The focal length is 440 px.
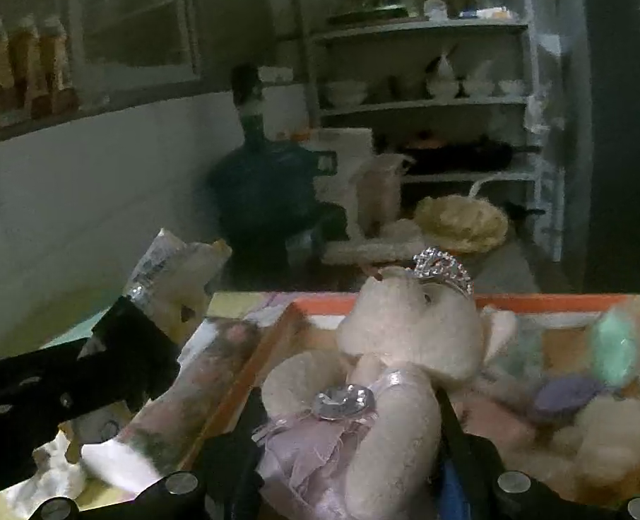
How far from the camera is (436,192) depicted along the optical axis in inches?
78.12

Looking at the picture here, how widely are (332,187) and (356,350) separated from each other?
128.1cm

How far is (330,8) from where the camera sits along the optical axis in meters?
2.016

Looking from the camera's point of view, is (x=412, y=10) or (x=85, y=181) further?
(x=412, y=10)

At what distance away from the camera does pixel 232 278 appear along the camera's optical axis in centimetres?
116.4

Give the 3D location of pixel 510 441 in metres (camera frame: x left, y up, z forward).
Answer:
(-0.102, -0.098, 0.204)

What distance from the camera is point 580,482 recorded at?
16.3 centimetres

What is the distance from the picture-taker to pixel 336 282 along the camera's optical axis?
1.090 m

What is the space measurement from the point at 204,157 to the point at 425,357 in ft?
3.487

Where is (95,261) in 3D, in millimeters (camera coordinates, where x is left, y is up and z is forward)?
(405, 2, 707)

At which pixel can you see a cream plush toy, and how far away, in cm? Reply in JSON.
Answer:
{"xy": [383, 404], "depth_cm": 10.0}

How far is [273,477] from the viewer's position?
0.092 meters

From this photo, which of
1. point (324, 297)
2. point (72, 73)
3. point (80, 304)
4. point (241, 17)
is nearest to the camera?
point (324, 297)

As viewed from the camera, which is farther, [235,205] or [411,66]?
[411,66]

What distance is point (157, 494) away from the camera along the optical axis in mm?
71

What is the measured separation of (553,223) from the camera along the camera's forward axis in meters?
2.087

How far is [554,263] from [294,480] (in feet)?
7.861

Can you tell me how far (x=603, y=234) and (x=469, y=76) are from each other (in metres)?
0.943
